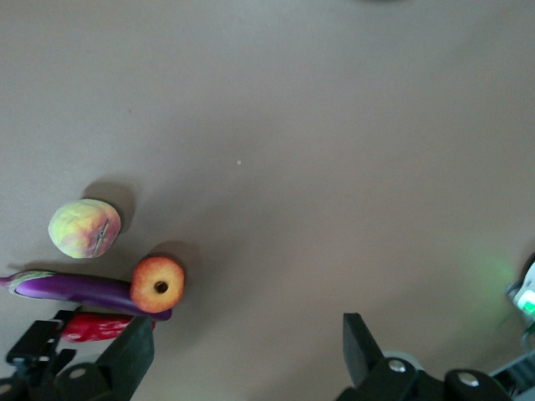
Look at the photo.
(1) If I want the fingers aimed exactly at the peach-like fruit located at (x=84, y=228), how do I shift them without going forward? Tell me briefly.
Solution: 8 in left and 0 in up in the gripper frame.
(2) whats the distance to the round red fruit located at (x=156, y=284) from the gripper fingers
Tell me briefly.
Solution: Something like 12 in.
(3) The peach-like fruit located at (x=84, y=228): still ahead of the fingertips after they advance 5.7 in in the direction they face? Yes or no?
Solution: yes
